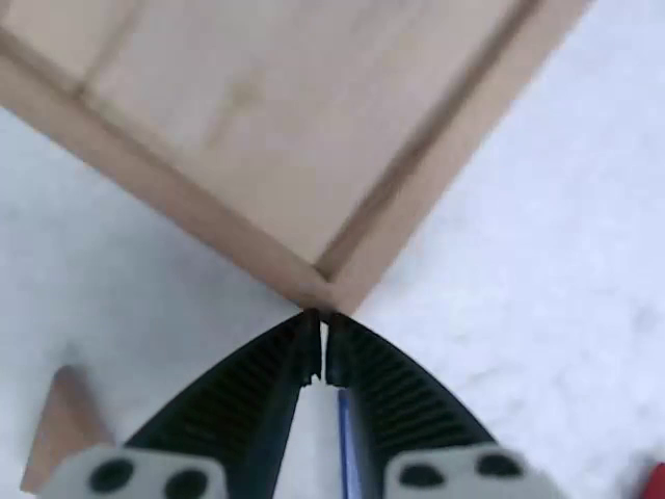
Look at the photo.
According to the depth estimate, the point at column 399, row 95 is 0.12 meters from the camera.
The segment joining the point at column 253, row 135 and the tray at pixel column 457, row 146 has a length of 0.05 meters.
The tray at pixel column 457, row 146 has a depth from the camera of 0.12 meters.
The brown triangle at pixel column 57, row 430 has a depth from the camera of 0.12 meters.
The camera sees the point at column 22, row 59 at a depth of 0.11 meters.
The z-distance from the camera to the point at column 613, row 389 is 0.14 meters.
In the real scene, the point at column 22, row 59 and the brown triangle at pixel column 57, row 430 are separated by 0.09 meters, point to point.
